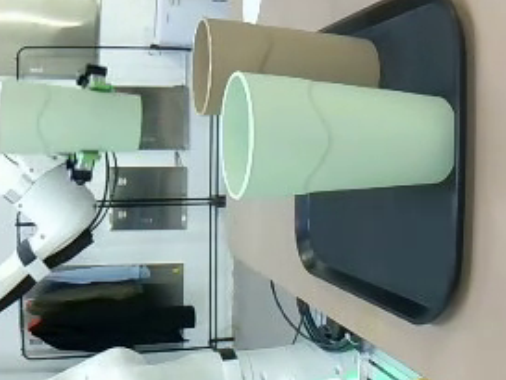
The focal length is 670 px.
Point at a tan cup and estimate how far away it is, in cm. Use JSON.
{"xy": [228, 47], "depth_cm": 53.8}
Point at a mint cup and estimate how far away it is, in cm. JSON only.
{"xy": [299, 136], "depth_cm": 42.4}
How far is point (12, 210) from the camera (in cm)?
411.9
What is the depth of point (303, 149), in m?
0.43
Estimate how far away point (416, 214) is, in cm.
52.6
